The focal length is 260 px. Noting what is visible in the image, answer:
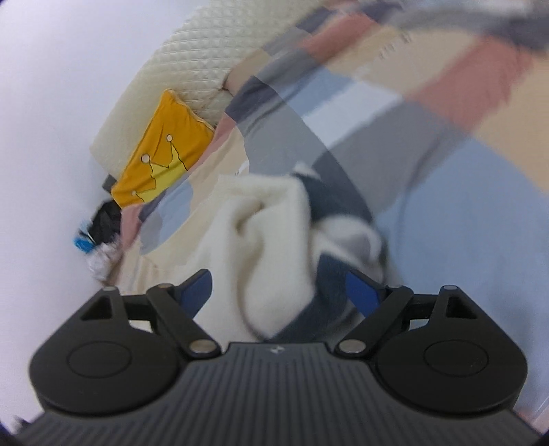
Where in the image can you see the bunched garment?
(275, 233)

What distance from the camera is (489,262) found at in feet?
0.471

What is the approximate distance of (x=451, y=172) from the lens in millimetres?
215

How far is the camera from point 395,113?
0.337 meters

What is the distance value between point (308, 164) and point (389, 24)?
55.2 cm

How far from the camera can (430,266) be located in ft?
0.595

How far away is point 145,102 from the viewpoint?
0.994 meters

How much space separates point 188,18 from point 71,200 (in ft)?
4.473

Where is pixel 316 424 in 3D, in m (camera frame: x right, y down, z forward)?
(0.007, 0.038, 0.034)

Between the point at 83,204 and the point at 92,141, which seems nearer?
the point at 92,141

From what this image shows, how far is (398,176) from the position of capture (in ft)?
0.864

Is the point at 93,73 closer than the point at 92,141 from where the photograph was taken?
Yes

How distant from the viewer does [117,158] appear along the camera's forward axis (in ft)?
3.715

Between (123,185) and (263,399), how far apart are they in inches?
51.10

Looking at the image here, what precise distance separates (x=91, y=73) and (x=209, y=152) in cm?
90.9

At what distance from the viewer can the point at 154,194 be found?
3.356 ft

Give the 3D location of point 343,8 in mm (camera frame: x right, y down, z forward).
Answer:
(250, -796, 737)

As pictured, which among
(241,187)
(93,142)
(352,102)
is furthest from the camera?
(93,142)
